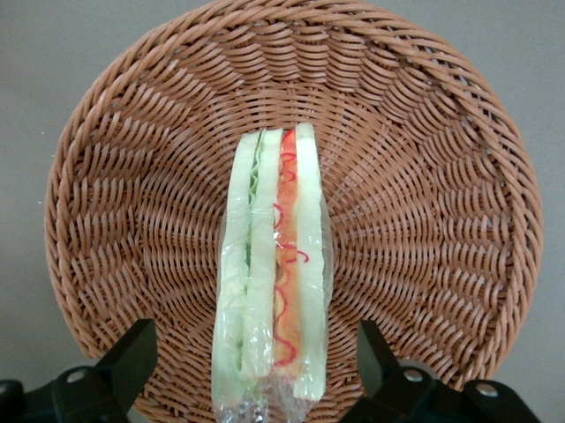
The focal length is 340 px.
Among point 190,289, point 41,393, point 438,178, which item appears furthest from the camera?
point 190,289

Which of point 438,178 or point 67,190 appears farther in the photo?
point 438,178

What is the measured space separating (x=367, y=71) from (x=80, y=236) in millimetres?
204

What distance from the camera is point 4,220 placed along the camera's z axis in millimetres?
267

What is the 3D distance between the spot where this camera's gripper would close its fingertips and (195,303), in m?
0.108

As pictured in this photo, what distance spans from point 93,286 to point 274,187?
5.76 inches

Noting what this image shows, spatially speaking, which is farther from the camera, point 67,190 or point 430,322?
point 430,322

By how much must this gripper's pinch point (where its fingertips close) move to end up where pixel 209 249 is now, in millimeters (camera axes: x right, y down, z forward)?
(-42, -28, 82)

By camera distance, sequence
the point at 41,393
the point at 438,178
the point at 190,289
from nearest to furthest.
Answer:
the point at 41,393 < the point at 438,178 < the point at 190,289

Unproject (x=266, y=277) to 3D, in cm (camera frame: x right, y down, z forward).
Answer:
(-0.8, 2.8, 15.5)

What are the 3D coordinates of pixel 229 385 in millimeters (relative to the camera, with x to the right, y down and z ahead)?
(-22, 68, 137)

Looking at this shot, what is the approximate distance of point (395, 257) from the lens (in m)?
0.236

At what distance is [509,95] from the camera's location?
228 millimetres

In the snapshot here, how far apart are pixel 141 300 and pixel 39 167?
0.415ft

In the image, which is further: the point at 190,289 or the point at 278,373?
the point at 190,289

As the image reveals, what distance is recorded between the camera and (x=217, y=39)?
18.5cm

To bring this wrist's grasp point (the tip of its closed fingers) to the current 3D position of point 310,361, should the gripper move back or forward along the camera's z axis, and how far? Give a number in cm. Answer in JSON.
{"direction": "back", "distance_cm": 2.2}

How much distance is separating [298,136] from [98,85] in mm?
114

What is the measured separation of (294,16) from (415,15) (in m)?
0.097

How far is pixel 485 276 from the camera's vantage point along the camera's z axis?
20.9 centimetres

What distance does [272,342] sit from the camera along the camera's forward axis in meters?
0.142

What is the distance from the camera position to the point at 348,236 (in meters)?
0.238

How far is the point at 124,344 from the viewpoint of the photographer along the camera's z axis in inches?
4.91

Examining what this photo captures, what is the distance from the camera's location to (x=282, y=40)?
190 mm

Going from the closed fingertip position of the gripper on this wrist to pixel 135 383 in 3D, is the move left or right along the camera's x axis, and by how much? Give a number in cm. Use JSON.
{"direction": "left", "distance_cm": 4.4}

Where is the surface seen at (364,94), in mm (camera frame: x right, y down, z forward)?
(50, -77, 215)

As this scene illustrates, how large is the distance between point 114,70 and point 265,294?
14.5 centimetres
